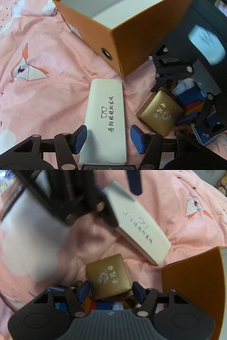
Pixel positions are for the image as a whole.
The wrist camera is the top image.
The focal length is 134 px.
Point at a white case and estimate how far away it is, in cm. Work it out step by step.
Position in the image: (106, 119)
Edge pixels: (84, 122), (125, 122)
Size in the image = 125 - 84 = 41 px
Physical size ≈ 5.7 cm
Depth = focal length × physical size / size in the image = 134 × 5.7 / 41 = 18.6 cm
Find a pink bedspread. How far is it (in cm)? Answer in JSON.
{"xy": [50, 51], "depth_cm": 25.9}
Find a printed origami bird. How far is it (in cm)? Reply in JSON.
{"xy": [25, 68], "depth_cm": 25.3}
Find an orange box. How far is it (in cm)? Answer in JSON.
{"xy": [144, 35], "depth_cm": 17.8}
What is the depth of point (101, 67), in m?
0.254
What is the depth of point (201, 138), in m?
0.158
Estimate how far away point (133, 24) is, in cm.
14.7
